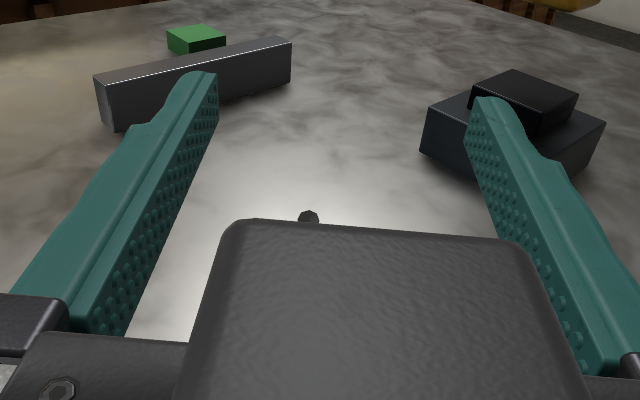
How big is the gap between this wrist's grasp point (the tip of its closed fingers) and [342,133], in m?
0.361

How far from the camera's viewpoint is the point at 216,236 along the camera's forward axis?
382 mm

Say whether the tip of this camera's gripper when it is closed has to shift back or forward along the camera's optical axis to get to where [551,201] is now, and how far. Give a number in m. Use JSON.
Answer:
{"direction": "back", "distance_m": 0.052}

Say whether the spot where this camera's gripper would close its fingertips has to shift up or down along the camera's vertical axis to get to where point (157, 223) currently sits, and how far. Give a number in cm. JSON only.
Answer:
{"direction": "down", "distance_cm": 3.5}

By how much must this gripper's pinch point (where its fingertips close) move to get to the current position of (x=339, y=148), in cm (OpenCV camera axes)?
(1.1, -2.1, 33.4)

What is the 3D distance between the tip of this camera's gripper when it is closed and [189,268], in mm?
225

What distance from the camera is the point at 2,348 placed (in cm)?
7.1

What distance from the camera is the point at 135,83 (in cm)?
47.8

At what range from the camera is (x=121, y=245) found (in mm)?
94

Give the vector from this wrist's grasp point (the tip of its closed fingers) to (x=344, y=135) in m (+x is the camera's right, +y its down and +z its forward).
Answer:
(0.017, -0.036, 0.355)

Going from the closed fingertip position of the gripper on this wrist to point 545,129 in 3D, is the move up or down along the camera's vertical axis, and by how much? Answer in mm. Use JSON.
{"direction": "up", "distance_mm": 32}

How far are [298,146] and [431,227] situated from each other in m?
0.159

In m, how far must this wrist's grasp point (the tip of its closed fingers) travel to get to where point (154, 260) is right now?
0.082

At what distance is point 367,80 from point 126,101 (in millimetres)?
294

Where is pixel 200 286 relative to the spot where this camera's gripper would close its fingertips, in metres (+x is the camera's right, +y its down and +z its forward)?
(-0.087, 0.087, 0.175)

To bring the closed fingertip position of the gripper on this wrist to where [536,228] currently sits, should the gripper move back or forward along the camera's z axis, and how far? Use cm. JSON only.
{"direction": "back", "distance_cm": 5.7}

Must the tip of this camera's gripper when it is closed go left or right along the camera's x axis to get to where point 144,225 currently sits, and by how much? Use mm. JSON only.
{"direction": "left", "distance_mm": 43}

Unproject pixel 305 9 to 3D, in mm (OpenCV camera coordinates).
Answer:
(-24, -321, 862)

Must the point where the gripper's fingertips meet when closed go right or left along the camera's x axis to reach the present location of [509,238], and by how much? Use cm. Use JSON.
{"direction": "right", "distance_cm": 3.8}

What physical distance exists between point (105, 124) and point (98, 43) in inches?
9.18
